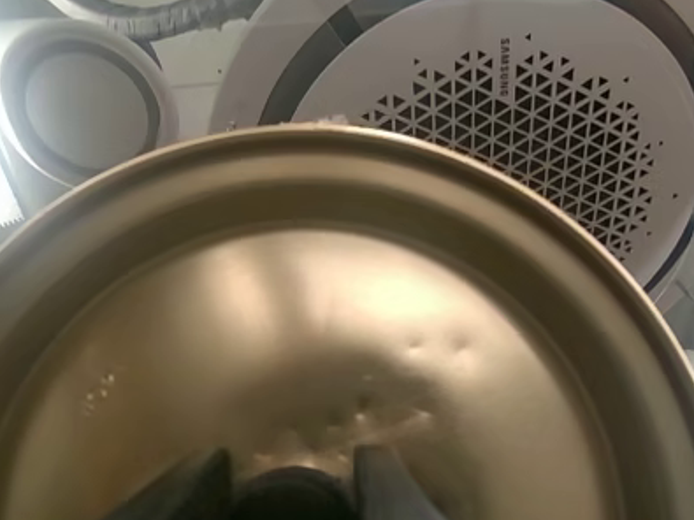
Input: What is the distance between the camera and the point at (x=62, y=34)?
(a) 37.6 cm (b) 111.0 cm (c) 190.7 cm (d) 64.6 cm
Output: b
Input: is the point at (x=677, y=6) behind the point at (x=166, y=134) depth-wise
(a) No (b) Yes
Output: a
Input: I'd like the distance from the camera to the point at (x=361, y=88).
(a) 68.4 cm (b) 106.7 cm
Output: b
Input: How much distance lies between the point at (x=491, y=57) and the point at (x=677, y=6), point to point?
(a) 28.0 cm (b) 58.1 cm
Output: a
